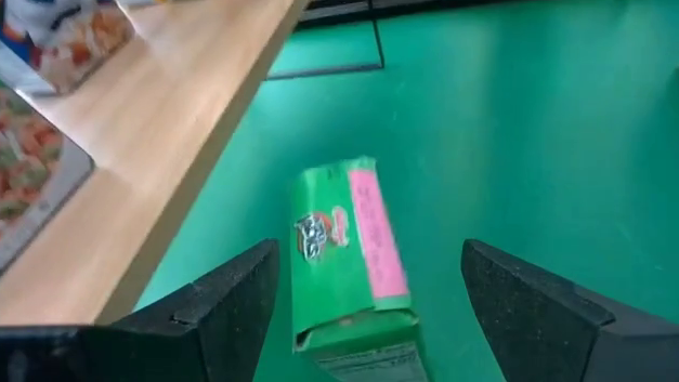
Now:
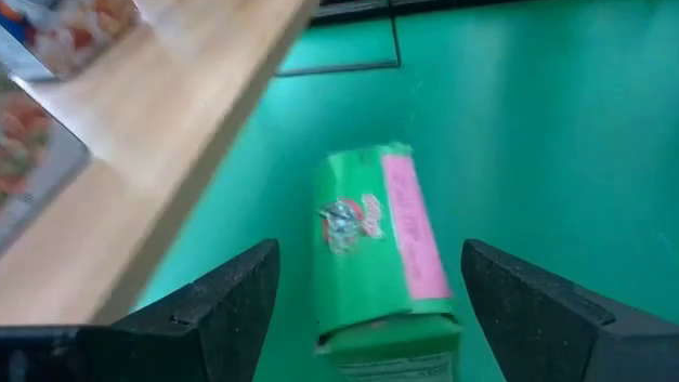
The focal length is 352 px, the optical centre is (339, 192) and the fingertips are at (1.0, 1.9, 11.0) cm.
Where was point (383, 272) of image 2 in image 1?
[350, 276]
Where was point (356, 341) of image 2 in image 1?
[329, 337]
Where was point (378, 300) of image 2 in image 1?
[346, 300]
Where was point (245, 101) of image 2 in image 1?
[232, 112]
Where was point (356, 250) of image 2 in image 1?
[326, 257]
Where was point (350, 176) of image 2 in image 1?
[320, 192]
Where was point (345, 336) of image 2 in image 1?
[319, 333]
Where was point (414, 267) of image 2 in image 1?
[377, 270]
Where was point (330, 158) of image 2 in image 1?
[305, 174]
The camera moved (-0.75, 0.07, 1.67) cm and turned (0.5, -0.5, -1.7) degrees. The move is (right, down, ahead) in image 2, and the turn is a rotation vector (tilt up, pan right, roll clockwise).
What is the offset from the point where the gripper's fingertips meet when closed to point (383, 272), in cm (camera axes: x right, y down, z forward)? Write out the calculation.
In image 1: (350, 276)
Lens distortion: small
Without the rotation = (350, 276) rotated by (-0.5, 0.5, 1.7) degrees = (351, 280)
Parallax in x = 351 - 383 = -32 px
Pixels from centre = 351 - 339 = 12 px
Depth = (focal length * move right - pixels from centre * move ahead) / parallax = (352 * (-0.75) - 12 * 1.67) / (-32) = (-264 - 20.04) / (-32) = -284.04 / (-32) = 8.9 cm
Right of the camera = (x - centre x) * depth / focal length = (383 - 339) * 8.9 / 352 = 1.1 cm
Down from the camera = (y - centre y) * depth / focal length = (272 - 192) * 8.9 / 352 = 2.0 cm
Offset = (right, down, depth) - fingertips = (1.1, 2.0, 8.9) - (1.0, 1.9, 11.0) = (0.1, 0.1, -2.1) cm
Is that point where the fingertips would close? yes
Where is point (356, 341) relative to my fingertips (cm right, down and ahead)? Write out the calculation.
In image 1: (329, 337)
Lens distortion: small
Without the rotation = (329, 337) rotated by (-0.5, 0.5, 1.7) degrees = (328, 340)
Parallax in x = 328 - 356 = -28 px
Pixels from centre = 328 - 339 = -11 px
Depth = (focal length * move right - pixels from centre * move ahead) / parallax = (352 * (-0.75) - (-11) * 1.67) / (-28) = (-264 - (-18.37)) / (-28) = -245.63 / (-28) = 8.8 cm
Right of the camera = (x - centre x) * depth / focal length = (356 - 339) * 8.8 / 352 = 0.4 cm
Down from the camera = (y - centre y) * depth / focal length = (341 - 192) * 8.8 / 352 = 3.7 cm
Offset = (right, down, depth) - fingertips = (0.4, 3.7, 8.8) - (1.0, 1.9, 11.0) = (-0.6, 1.8, -2.2) cm
Is that point where the fingertips would close? maybe
